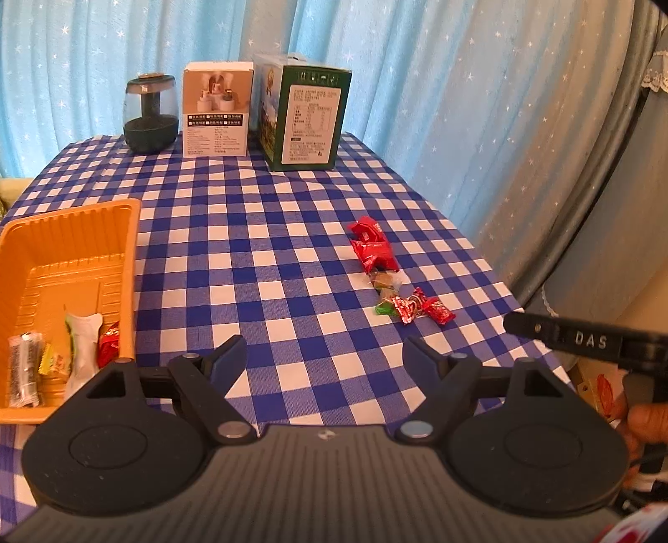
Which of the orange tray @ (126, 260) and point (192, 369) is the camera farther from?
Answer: The orange tray @ (126, 260)
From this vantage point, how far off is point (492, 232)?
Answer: 46.8 inches
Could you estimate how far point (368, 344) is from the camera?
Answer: 12.6 inches
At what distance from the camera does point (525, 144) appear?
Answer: 35.9 inches
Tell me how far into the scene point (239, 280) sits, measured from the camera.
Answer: 14.0 inches
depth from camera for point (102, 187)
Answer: 17.2 inches
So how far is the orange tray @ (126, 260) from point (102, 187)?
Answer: 11.8 inches
